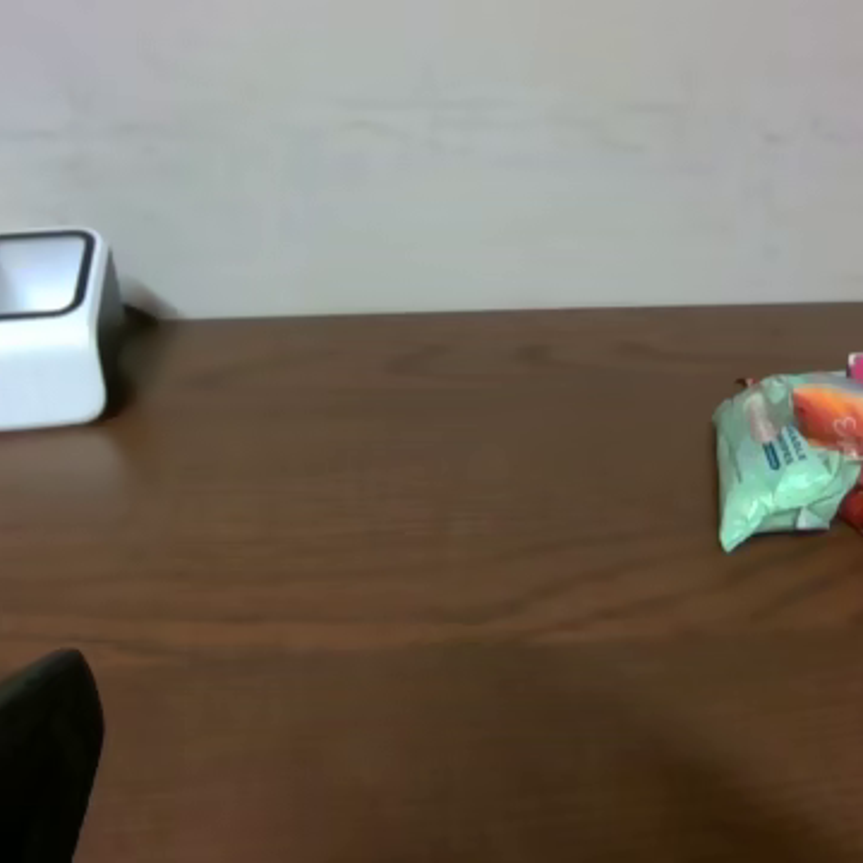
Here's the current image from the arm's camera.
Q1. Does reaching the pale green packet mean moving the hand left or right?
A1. right

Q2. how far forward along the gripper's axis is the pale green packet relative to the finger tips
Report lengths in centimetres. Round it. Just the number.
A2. 26

